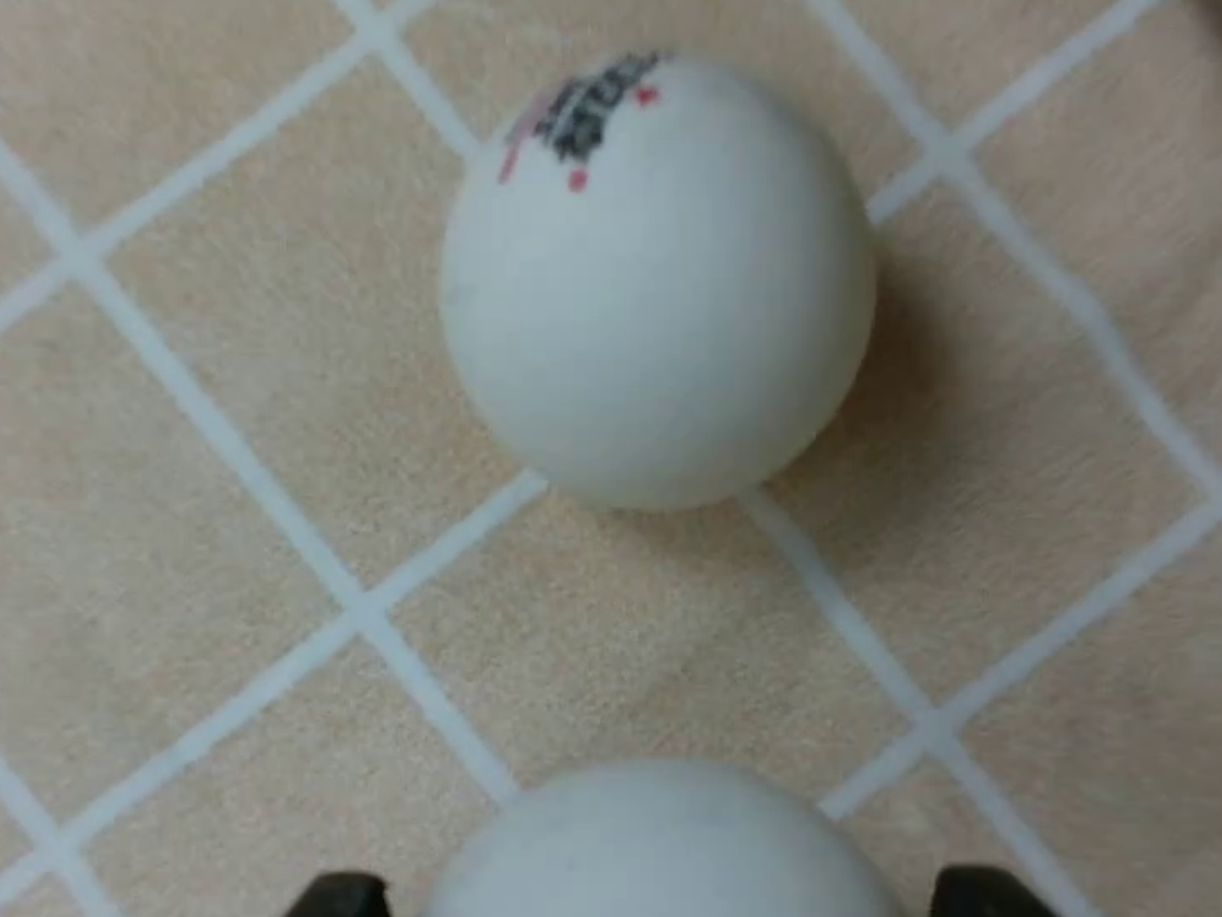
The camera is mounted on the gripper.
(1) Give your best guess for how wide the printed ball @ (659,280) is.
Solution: 3.9 cm
